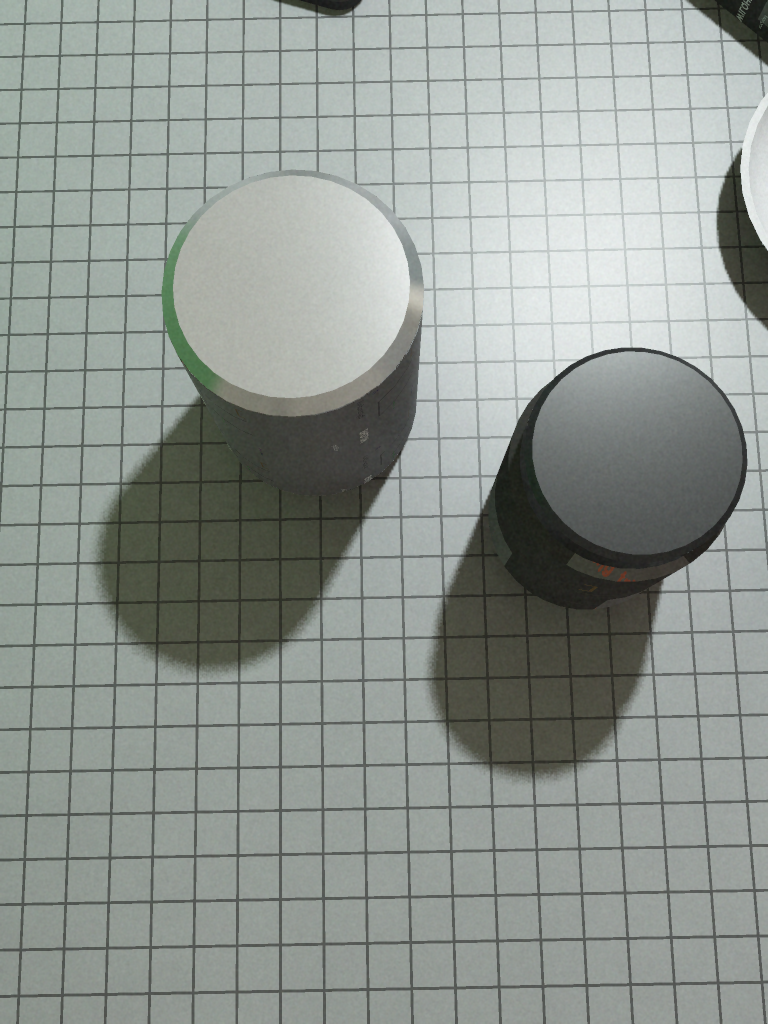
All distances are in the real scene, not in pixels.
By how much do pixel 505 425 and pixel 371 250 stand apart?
122 mm

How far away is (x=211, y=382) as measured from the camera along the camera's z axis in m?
0.31

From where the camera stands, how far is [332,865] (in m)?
0.38

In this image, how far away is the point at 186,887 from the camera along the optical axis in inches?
15.06

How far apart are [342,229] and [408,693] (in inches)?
6.58

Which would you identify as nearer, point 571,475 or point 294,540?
point 571,475

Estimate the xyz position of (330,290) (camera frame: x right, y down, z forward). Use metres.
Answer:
(-0.015, -0.062, 0.309)

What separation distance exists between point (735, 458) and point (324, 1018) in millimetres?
228

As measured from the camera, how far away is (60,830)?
0.39m

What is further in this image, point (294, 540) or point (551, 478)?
point (294, 540)

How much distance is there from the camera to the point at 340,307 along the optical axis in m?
0.31

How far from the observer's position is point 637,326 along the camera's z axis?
16.62 inches

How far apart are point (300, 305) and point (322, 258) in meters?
0.01

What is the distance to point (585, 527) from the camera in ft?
1.01

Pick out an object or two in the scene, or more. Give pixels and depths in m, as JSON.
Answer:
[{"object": "jar", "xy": [616, 478], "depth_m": 0.311}]

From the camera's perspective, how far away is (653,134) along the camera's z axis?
438 millimetres

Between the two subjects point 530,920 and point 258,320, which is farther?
point 530,920

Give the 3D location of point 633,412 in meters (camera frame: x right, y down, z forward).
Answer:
(0.071, -0.028, 0.314)
